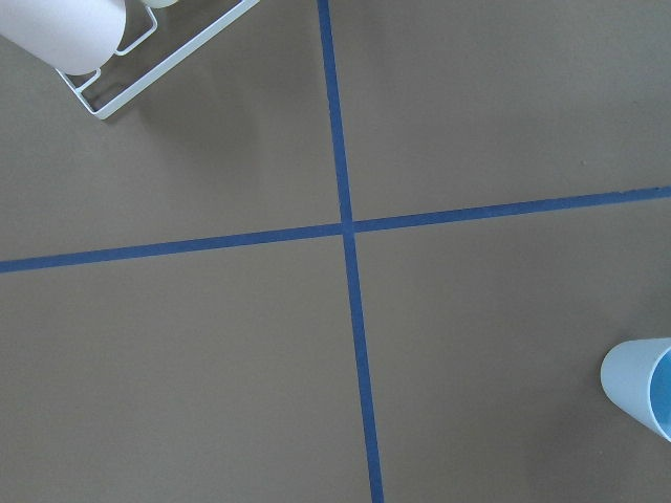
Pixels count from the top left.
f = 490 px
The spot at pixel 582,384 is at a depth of forty-one centimetres.
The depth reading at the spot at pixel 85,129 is forty-three centimetres.
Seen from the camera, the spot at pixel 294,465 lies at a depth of forty-one centimetres.
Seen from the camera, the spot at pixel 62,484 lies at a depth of forty-one centimetres.
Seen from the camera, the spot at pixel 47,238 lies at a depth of forty-two centimetres.
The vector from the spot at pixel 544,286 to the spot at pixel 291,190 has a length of twenty-three centimetres.
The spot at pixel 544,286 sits forty-one centimetres from the camera.
